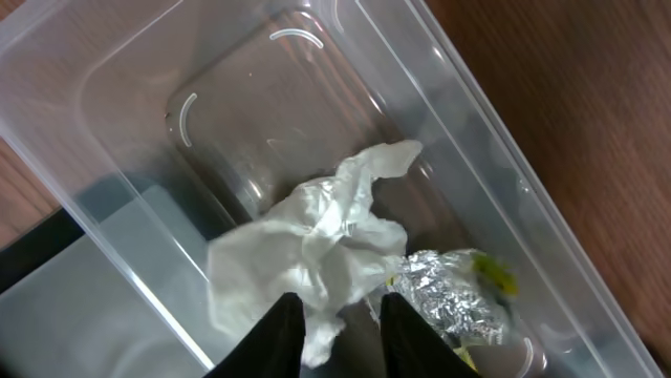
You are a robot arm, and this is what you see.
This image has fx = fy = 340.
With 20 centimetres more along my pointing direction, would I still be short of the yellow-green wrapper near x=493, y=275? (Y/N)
N.

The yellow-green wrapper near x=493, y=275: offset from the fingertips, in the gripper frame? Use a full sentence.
It's 8.7 centimetres to the right, 5.4 centimetres down and 7.8 centimetres forward.

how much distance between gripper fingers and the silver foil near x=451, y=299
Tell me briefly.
The silver foil near x=451, y=299 is 12.3 centimetres away.

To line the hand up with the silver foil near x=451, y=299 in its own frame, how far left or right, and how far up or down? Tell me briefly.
You'd move 6.6 centimetres to the right and 7.0 centimetres down.

